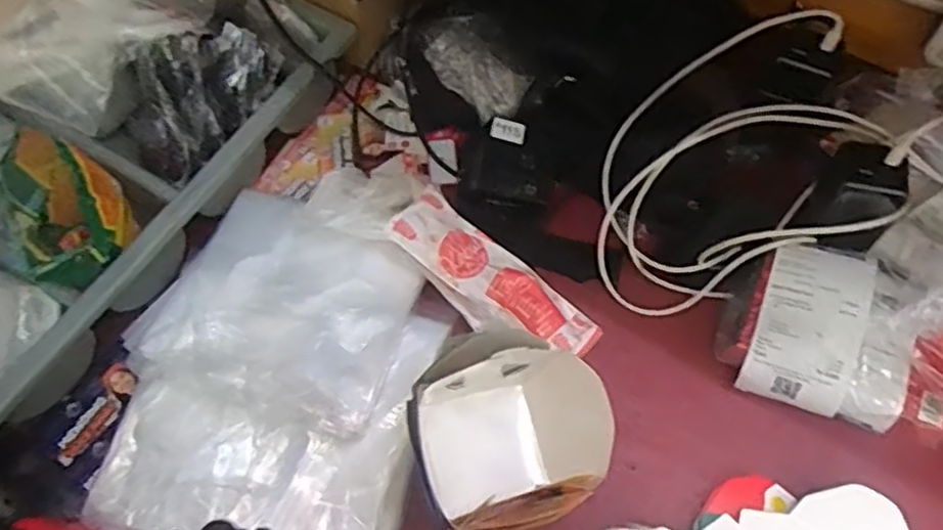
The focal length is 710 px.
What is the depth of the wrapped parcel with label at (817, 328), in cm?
61.3
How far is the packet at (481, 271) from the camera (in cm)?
63.1
